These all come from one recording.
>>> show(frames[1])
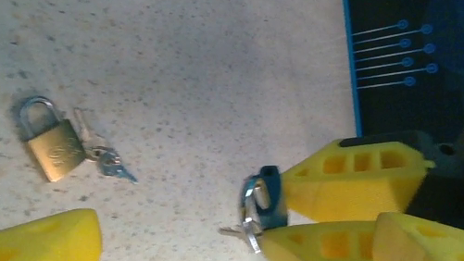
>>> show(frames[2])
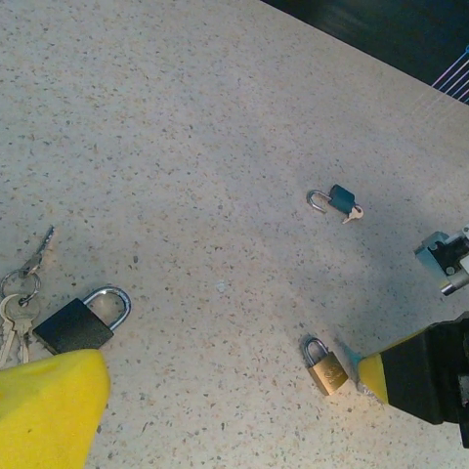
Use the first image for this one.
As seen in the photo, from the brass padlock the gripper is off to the right.
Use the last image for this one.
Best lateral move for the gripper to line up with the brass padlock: right.
